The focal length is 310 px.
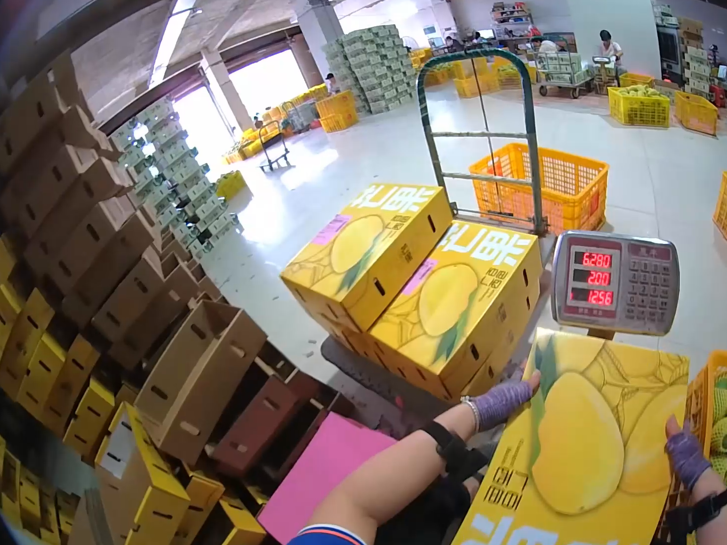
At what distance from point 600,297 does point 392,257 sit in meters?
0.461

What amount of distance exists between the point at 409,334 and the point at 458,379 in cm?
14.3

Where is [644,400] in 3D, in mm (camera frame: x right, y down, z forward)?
(388, 178, 263)

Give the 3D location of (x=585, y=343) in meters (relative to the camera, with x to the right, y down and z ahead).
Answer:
(0.333, 0.106, 0.365)

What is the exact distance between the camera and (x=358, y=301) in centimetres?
67.1

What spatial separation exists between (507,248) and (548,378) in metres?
0.398

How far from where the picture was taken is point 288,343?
139.7 cm

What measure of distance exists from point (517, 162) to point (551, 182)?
0.220 meters

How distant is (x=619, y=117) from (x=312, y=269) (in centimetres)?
281.5

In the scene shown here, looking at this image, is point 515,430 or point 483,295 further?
point 483,295

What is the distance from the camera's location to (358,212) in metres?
0.875

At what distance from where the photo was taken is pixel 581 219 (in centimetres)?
98.0

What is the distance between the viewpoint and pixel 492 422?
354mm

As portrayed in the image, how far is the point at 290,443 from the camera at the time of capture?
751mm

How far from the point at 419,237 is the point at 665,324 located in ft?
1.953

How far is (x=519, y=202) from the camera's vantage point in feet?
3.936

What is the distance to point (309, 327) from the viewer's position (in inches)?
58.21

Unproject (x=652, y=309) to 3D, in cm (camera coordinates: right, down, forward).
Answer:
(46.4, 5.2, 32.9)

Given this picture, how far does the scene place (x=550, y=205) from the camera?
42.45 inches
